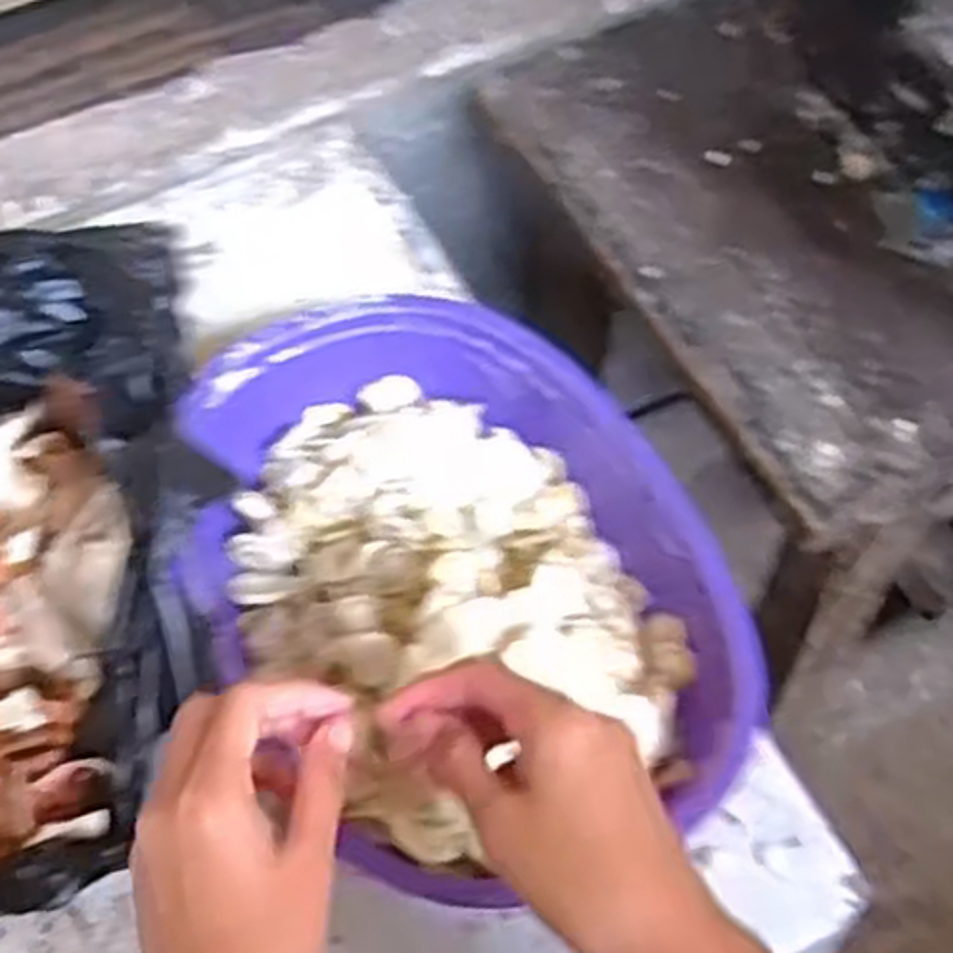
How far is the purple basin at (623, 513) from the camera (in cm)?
59.5
